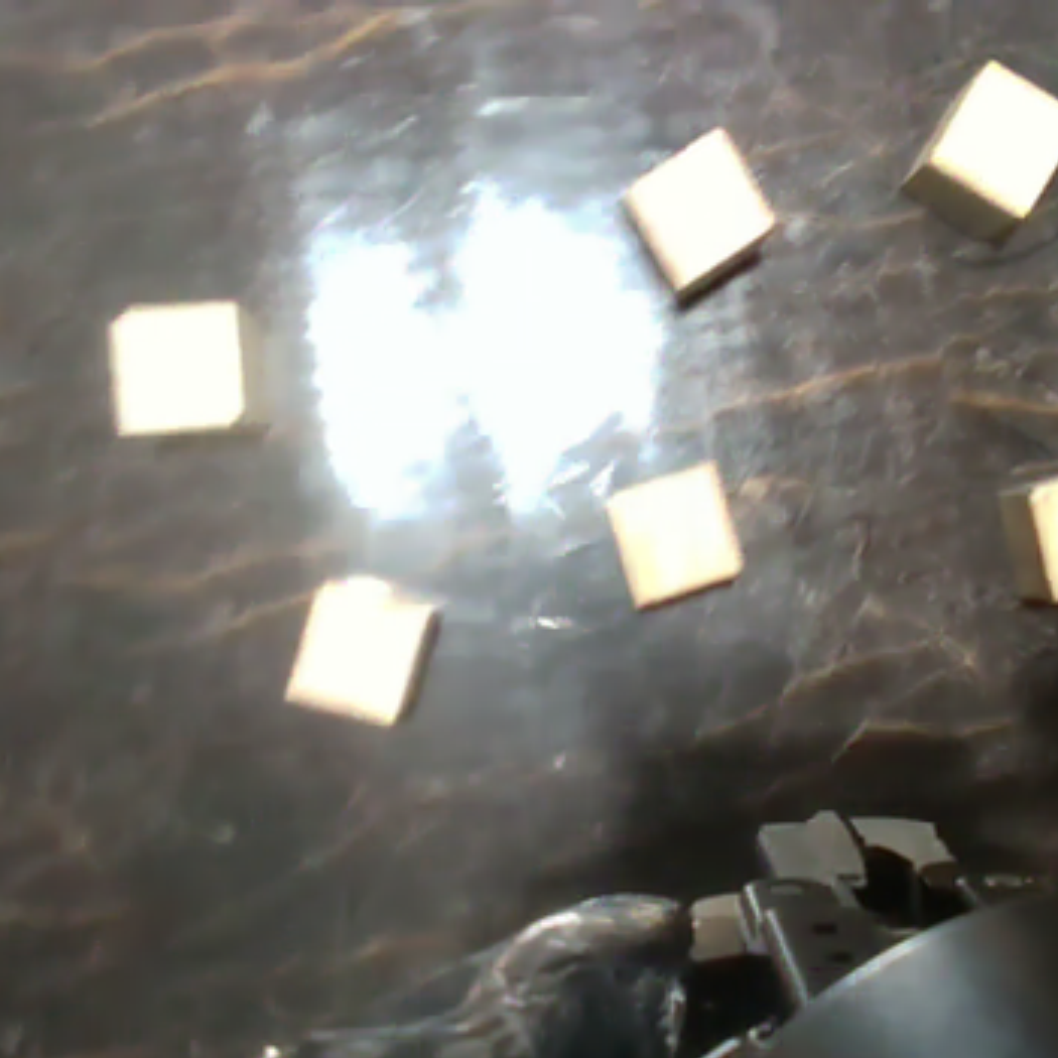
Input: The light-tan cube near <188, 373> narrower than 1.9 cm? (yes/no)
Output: No
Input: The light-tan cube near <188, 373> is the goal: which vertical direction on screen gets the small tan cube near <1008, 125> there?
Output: down
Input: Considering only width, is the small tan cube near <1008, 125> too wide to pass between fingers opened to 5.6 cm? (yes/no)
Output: No
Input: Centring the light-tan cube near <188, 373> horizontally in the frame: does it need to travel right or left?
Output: right
